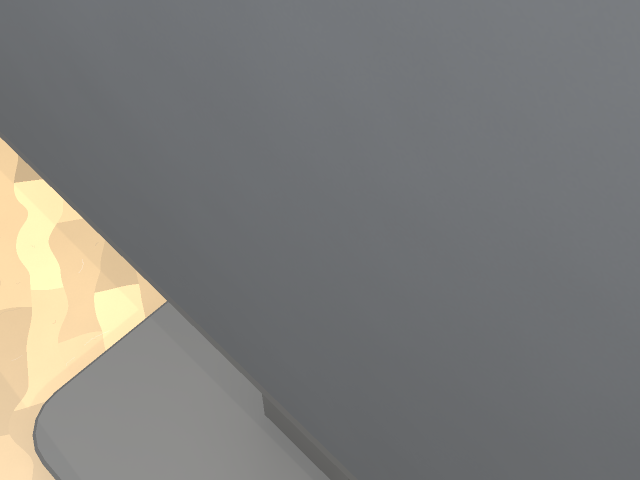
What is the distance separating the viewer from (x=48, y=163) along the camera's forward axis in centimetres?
36.7

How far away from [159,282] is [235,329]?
0.192ft

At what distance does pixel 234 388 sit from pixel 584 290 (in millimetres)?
305

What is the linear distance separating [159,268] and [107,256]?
143mm

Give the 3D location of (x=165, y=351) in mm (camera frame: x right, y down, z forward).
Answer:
(-78, 56, 430)

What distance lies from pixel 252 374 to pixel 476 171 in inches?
8.47

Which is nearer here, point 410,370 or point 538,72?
point 538,72

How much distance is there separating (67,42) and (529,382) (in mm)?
163

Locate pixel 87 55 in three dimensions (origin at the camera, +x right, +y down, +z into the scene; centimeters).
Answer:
(-6.6, -5.2, 24.0)

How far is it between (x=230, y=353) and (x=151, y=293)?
0.132 m

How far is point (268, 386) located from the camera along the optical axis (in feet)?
1.075

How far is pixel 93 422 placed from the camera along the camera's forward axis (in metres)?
0.410

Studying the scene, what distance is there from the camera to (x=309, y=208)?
193mm

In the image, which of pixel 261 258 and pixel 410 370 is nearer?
pixel 410 370

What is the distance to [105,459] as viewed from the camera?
1.314ft

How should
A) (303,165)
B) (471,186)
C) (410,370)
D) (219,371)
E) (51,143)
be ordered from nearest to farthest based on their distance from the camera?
(471,186)
(303,165)
(410,370)
(51,143)
(219,371)

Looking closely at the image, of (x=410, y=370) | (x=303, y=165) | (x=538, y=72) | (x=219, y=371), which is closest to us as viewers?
(x=538, y=72)

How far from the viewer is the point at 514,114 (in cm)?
12.0

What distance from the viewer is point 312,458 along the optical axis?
0.396 m

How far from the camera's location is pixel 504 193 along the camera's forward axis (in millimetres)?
134

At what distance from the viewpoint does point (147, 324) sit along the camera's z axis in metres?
0.438

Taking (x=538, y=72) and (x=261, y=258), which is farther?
(x=261, y=258)

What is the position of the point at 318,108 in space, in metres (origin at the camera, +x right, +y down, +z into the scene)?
(0.000, -0.025, 0.161)
